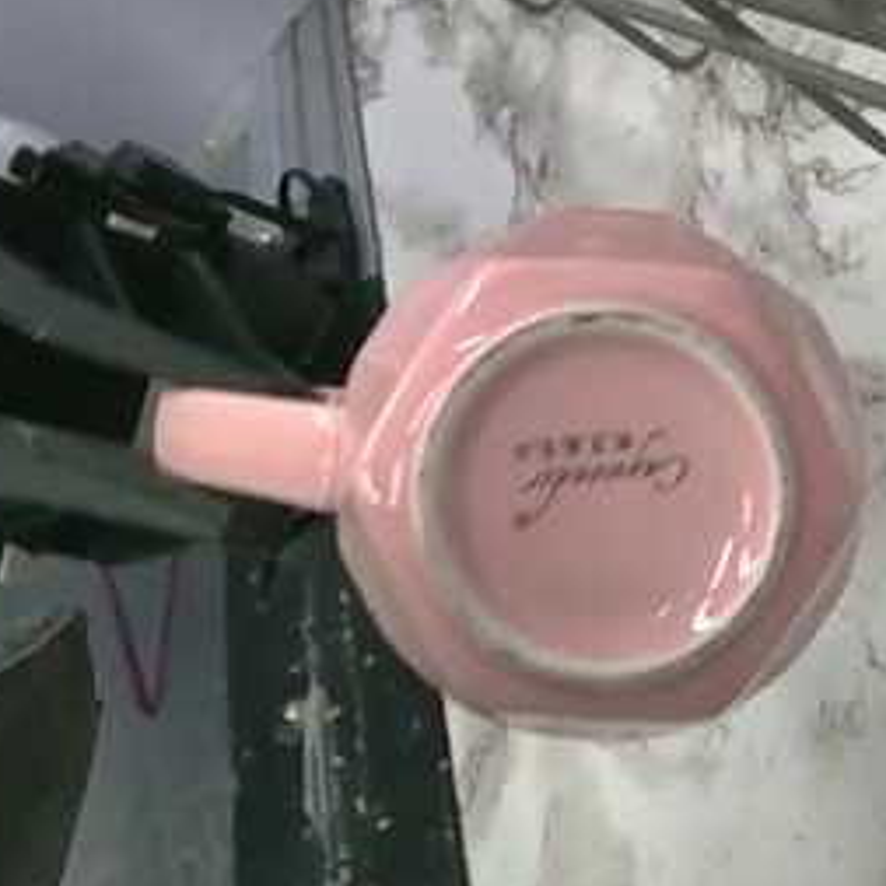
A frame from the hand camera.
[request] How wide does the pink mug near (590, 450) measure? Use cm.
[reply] 6.9 centimetres wide.
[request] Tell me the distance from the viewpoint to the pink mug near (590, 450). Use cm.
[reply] It's 16.8 centimetres away.
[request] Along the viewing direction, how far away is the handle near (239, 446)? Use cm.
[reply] Looks like 21.4 centimetres.
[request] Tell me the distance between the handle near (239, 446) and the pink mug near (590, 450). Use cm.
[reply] I get 7.0 centimetres.
